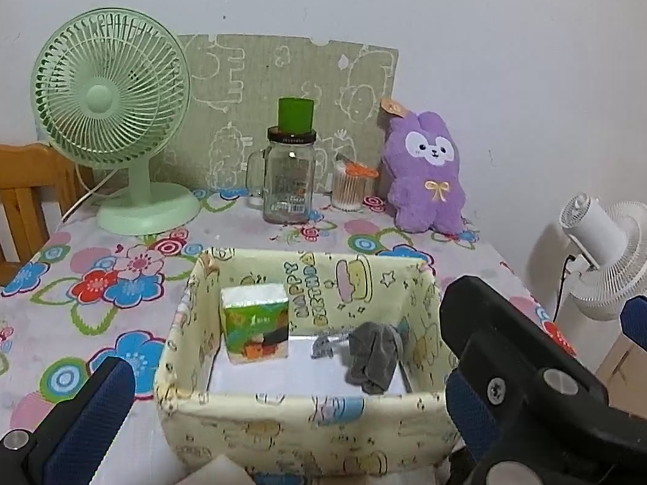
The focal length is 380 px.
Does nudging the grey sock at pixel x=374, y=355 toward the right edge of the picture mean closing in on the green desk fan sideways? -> no
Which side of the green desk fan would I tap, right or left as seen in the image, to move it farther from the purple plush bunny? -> right
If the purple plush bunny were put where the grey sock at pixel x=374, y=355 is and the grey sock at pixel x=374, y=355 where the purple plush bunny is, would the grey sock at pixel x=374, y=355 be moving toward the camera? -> no
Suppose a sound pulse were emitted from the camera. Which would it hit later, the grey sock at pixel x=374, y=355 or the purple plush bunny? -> the purple plush bunny
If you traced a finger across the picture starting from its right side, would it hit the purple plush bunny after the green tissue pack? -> no
